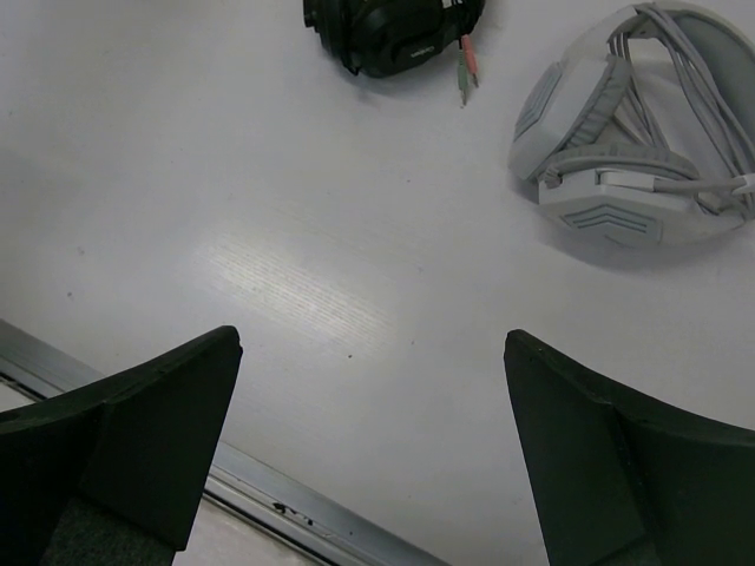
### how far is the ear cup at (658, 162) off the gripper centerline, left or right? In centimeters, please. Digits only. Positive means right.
+17.8

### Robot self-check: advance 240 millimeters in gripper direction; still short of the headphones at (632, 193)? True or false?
false

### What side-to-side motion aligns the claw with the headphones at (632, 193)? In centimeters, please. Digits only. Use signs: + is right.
+16.3

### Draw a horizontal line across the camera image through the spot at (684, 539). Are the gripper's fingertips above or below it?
above

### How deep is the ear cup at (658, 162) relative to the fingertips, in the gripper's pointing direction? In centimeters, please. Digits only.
16.7

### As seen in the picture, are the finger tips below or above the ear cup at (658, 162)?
below

